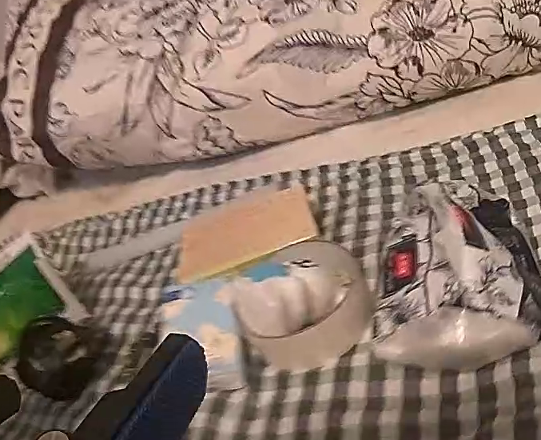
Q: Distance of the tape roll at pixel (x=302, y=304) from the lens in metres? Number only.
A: 0.268
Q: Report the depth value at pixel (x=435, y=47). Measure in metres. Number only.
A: 0.438
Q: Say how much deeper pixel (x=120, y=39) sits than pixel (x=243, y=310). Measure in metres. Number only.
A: 0.259
